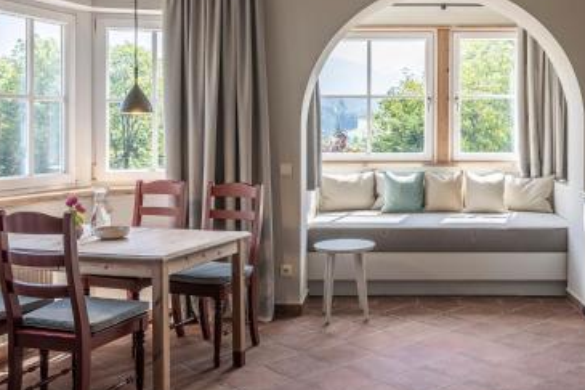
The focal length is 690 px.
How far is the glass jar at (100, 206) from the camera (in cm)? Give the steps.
Edge pixels: (93, 188), (93, 231)
Physical size ≈ 23.0 cm
Size in pixels = 231 - 188 = 43 px
Depth = focal length * physical size / size in pixels = 690 * 23.0 / 43 = 369.1 cm
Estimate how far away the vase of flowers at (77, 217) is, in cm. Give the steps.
Edge pixels: (68, 196), (83, 234)
Physical size ≈ 20.8 cm
Size in pixels = sqrt((83 - 68)^2 + (234 - 196)^2) = 41 px
Depth = focal length * physical size / size in pixels = 690 * 20.8 / 41 = 350.0 cm
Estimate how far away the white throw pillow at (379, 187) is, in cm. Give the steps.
Edge pixels: (380, 170), (379, 209)
Physical size ≈ 35.9 cm
Size in pixels = sqrt((380 - 379)^2 + (209 - 170)^2) = 39 px
Depth = focal length * physical size / size in pixels = 690 * 35.9 / 39 = 635.2 cm
